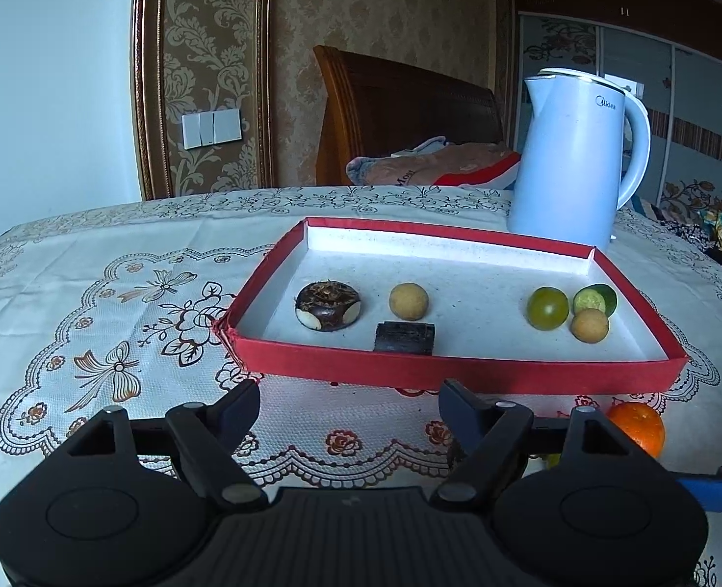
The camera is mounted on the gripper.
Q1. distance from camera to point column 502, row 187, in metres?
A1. 1.344 metres.

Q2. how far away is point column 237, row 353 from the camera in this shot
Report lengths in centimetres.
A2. 20.2 centimetres.

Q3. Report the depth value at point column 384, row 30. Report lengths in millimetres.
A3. 1278 millimetres.

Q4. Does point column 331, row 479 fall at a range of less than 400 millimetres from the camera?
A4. Yes.

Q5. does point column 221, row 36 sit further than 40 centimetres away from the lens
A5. Yes.

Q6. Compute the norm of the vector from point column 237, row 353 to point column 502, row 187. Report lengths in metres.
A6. 1.382 metres.

